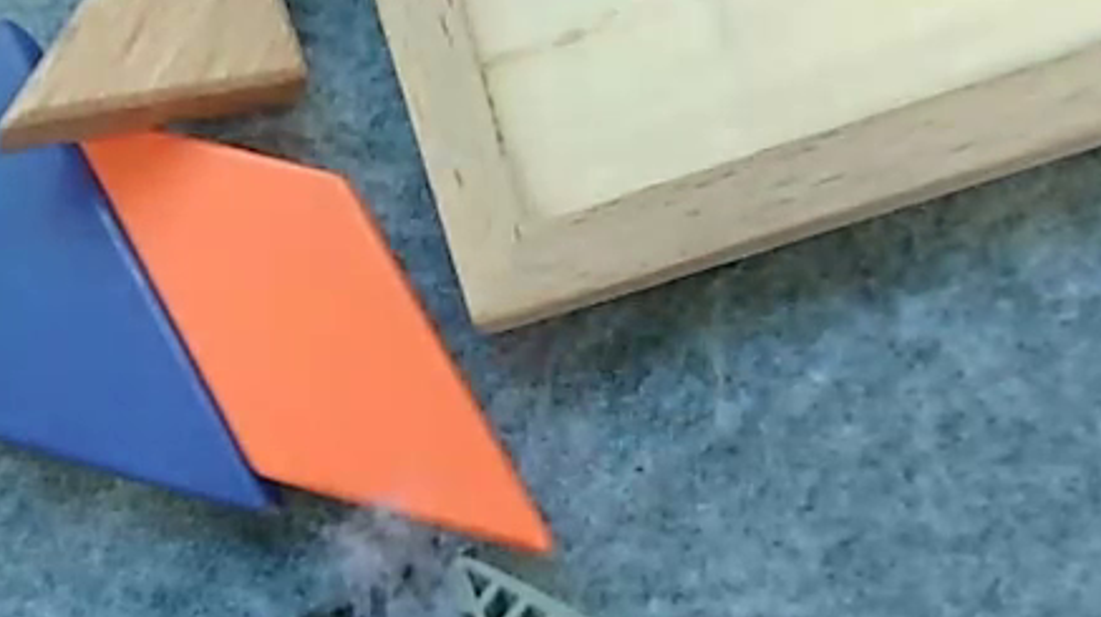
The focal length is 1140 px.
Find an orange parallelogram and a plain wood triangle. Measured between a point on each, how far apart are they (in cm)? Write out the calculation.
Orange parallelogram: at (341, 391), depth ≈ 12.6 cm
Plain wood triangle: at (177, 33), depth ≈ 12.6 cm
Gap across the image ≈ 4.3 cm
Depth gap = 12.6 − 12.6 = 0.0 cm
Distance = √(gap across the image² + depth gap²) = √(4.3² + 0.0²) = 4.3 cm
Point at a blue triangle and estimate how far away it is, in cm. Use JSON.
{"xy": [39, 341], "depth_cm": 12.9}
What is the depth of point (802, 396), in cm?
13.1
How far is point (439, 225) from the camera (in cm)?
13.6
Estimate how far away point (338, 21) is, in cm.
13.9
